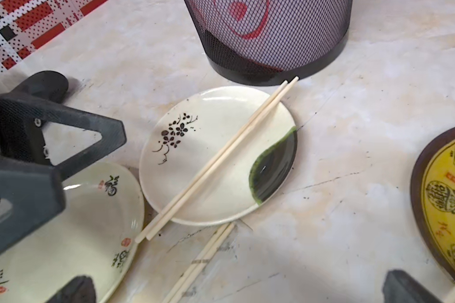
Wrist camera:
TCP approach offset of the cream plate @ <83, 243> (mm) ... 130
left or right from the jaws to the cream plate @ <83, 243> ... left
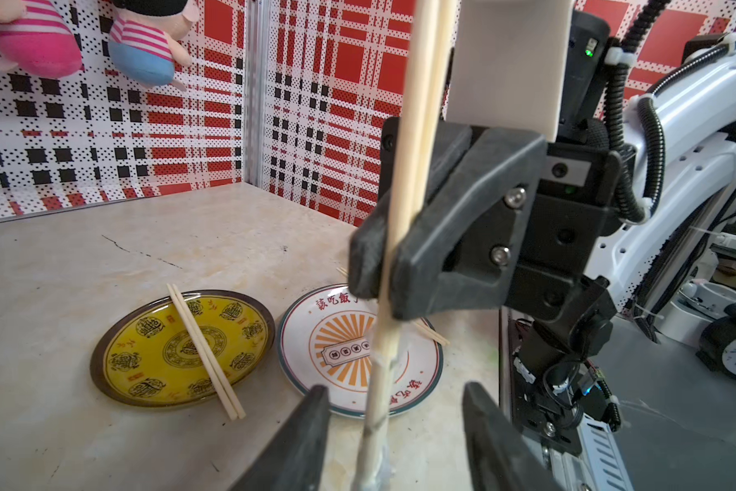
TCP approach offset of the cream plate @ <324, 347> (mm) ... 181
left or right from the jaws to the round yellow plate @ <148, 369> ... left
